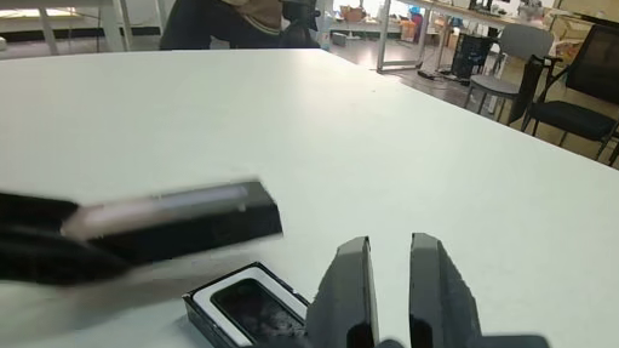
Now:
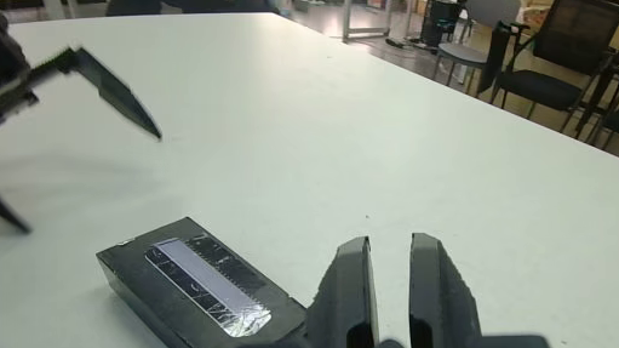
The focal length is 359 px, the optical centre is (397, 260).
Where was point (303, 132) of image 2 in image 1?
[346, 162]
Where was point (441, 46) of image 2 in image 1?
[473, 78]
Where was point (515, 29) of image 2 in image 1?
[548, 62]
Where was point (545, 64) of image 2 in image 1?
[578, 96]
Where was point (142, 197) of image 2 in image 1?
hidden
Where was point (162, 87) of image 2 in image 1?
[214, 117]
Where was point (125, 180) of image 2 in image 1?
hidden
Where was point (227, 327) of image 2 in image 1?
out of view
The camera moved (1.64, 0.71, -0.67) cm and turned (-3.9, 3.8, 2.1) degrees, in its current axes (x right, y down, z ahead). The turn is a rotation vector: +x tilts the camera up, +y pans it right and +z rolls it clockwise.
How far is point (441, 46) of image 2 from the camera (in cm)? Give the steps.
In image 1: (473, 78)
Lens distortion: small
Without the rotation = (473, 78) rotated by (3.9, -3.8, -2.1) degrees = (444, 46)
Disparity in x = 444 - 441 = 3 px, too small to triangulate
Estimated depth ≈ 275.3 cm
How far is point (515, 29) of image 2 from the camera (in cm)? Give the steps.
In image 1: (548, 62)
Lens distortion: small
Without the rotation = (548, 62) rotated by (3.9, -3.8, -2.1) degrees = (518, 29)
Disparity in x = 518 - 515 = 3 px, too small to triangulate
Estimated depth ≈ 282.6 cm
